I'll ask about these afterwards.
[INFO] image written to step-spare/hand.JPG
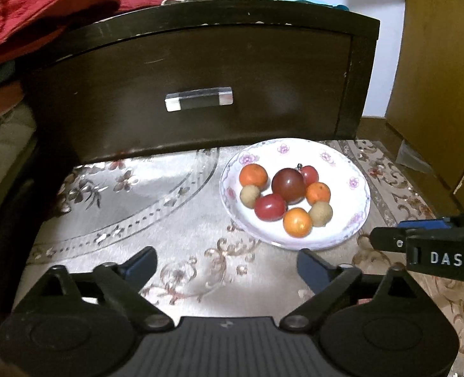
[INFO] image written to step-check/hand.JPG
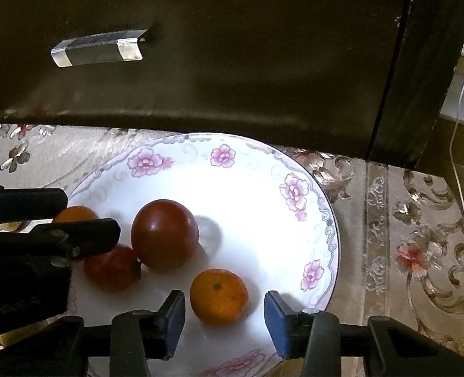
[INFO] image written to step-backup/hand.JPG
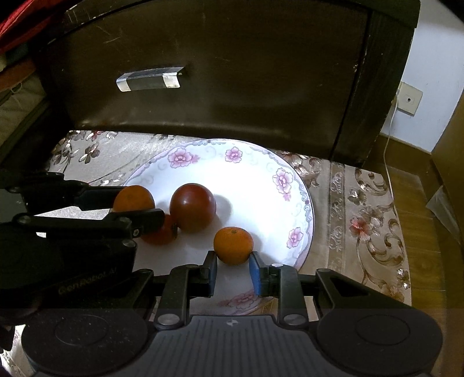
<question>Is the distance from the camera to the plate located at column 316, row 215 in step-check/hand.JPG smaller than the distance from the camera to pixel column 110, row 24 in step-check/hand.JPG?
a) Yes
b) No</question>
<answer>a)</answer>
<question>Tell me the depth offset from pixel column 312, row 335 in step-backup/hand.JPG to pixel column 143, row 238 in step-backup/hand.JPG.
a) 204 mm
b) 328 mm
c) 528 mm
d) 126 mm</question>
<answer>d)</answer>
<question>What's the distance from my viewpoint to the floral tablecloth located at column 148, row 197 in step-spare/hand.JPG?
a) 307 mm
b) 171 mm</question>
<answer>a)</answer>
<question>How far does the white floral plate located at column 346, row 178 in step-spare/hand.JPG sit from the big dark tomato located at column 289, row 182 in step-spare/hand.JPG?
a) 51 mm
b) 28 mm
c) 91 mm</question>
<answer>c)</answer>
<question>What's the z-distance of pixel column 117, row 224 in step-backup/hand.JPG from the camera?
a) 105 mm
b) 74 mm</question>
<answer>a)</answer>
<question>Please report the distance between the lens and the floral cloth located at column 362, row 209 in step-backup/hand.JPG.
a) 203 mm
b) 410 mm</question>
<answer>a)</answer>
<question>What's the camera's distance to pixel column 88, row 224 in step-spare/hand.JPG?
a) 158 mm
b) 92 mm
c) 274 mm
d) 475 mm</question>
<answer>c)</answer>
